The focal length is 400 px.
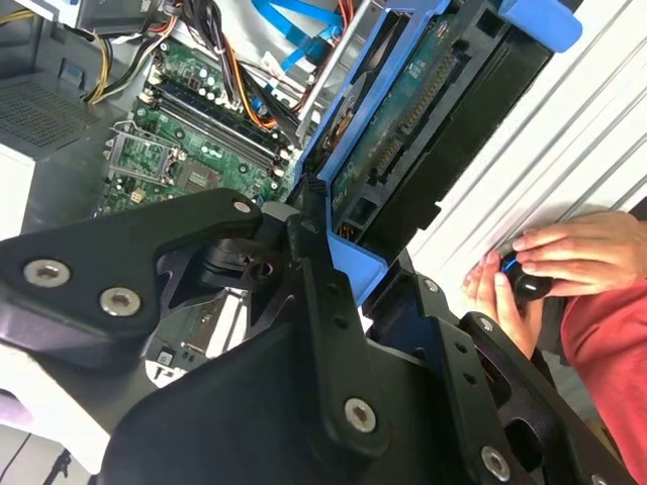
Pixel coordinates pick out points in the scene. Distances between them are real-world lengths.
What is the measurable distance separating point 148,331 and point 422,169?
0.265ft

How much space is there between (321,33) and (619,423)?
0.72 m

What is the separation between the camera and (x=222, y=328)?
18.76 inches

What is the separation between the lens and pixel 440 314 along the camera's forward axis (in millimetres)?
111

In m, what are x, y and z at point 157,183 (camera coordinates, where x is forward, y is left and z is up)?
(0.454, 0.187, 0.065)

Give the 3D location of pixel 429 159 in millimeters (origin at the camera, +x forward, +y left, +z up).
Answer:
(110, -29, 22)

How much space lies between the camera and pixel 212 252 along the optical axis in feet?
0.34

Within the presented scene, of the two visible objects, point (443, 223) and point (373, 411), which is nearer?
point (373, 411)

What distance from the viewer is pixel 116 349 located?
2.46 inches

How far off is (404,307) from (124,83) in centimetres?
39.6

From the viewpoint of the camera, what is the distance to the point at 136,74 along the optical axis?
401 millimetres

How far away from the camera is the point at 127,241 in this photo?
0.08 m

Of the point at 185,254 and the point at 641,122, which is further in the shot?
the point at 641,122

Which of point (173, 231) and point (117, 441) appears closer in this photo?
point (117, 441)

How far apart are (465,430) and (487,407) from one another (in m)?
0.01

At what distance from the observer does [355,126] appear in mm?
142

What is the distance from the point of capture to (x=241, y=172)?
44.3 cm

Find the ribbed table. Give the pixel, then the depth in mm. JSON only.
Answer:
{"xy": [576, 152], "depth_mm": 435}
